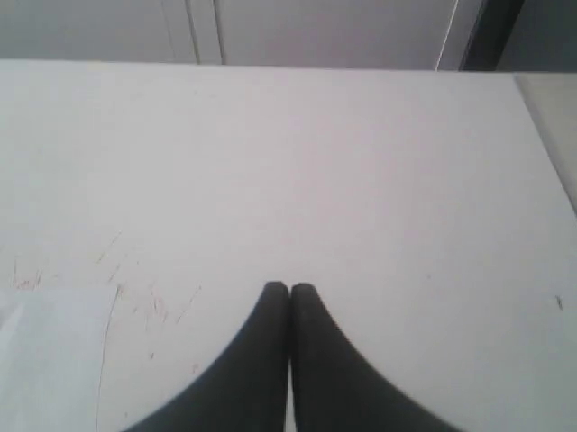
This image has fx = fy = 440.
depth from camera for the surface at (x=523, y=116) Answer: 53 cm.
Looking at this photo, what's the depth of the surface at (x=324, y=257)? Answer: 43 cm.
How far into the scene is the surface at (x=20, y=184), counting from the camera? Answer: 49 cm.
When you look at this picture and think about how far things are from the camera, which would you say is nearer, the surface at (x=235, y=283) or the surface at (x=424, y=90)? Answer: The surface at (x=235, y=283).
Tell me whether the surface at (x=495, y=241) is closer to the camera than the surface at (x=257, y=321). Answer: No.
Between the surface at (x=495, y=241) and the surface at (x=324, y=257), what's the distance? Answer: 17 cm.
